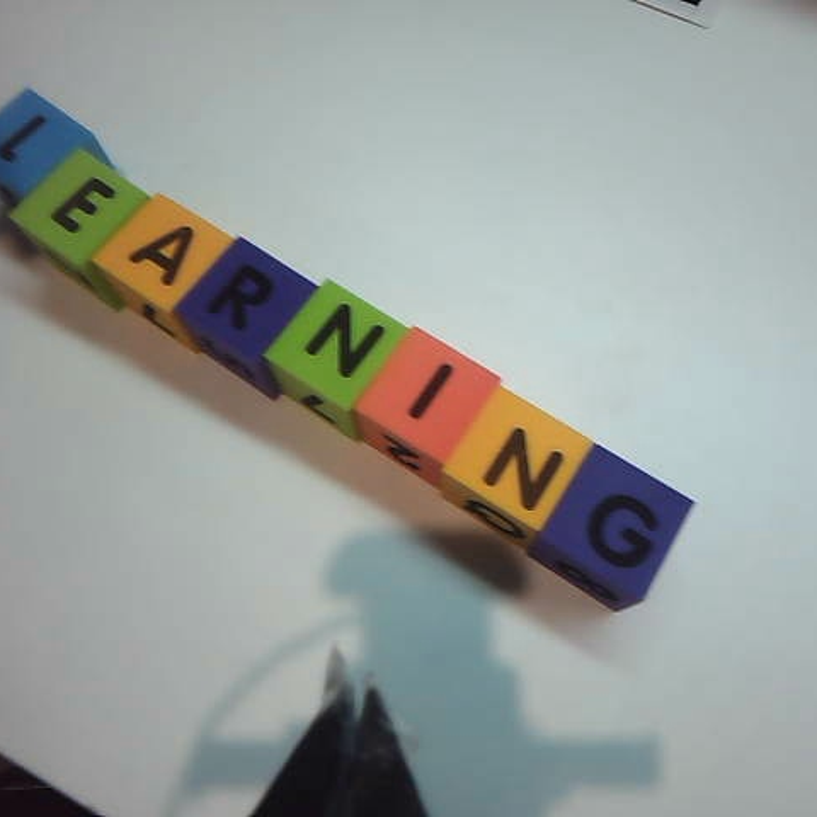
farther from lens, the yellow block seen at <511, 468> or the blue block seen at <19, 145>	the blue block
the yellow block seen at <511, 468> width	5 cm
